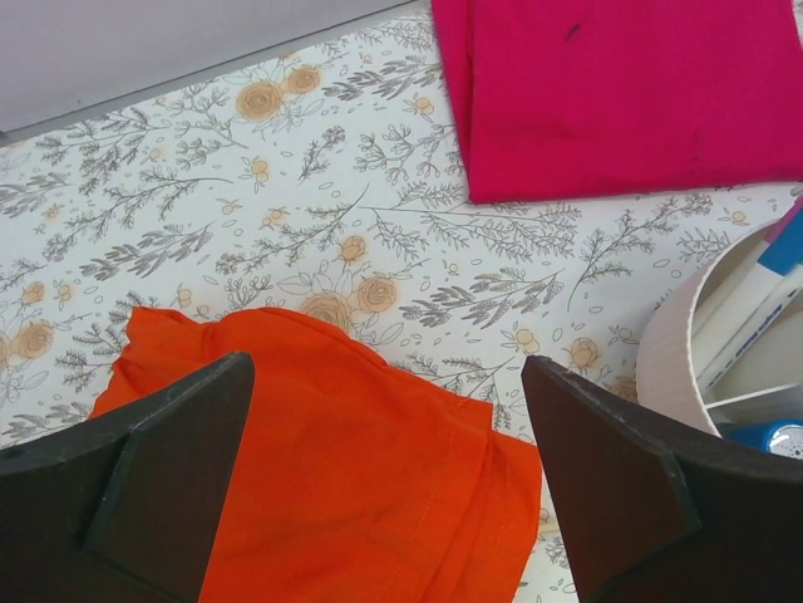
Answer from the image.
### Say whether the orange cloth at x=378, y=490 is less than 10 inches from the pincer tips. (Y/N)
Y

